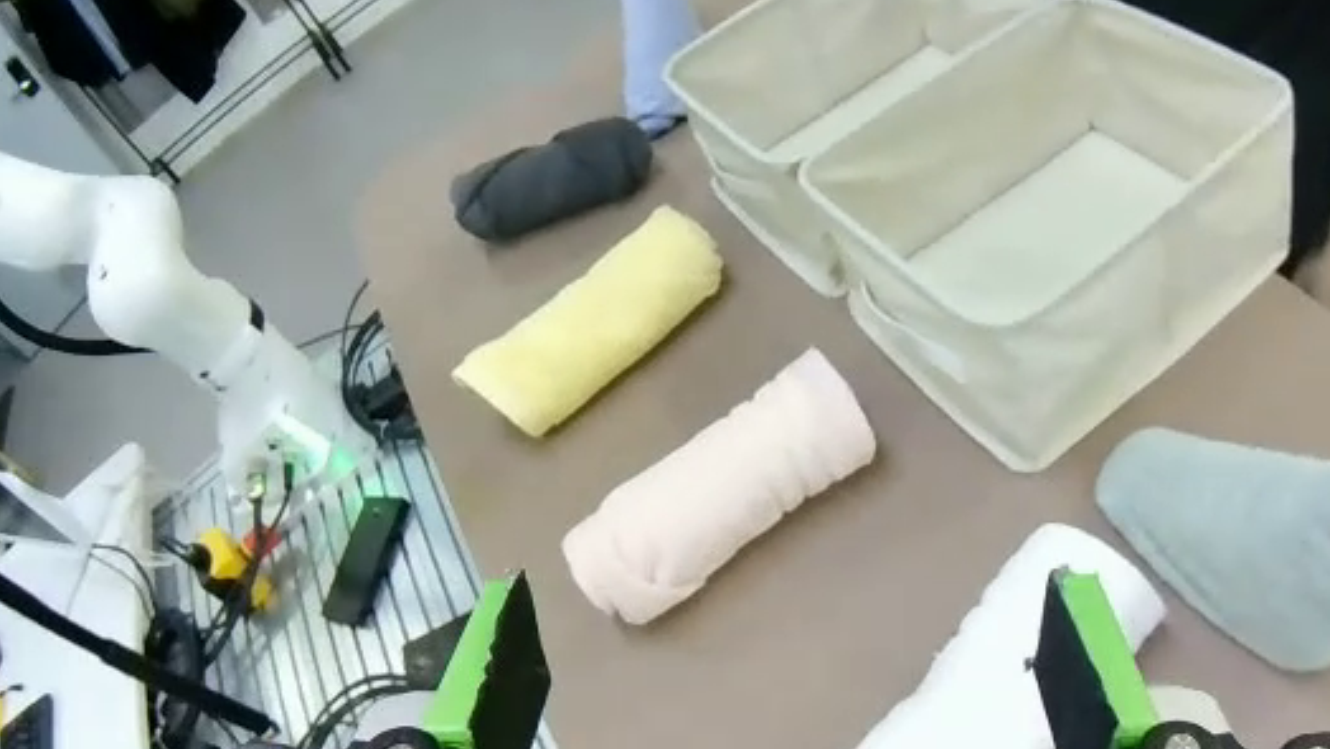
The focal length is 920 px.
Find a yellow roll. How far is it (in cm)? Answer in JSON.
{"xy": [595, 318], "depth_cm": 71.2}
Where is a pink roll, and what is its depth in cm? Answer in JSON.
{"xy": [722, 486], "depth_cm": 56.5}
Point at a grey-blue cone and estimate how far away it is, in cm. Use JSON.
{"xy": [1265, 539], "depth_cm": 37.1}
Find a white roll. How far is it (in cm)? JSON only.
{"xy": [973, 740], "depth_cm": 41.8}
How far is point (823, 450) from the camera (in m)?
0.573
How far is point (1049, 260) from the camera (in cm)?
67.0
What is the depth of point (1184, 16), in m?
0.730
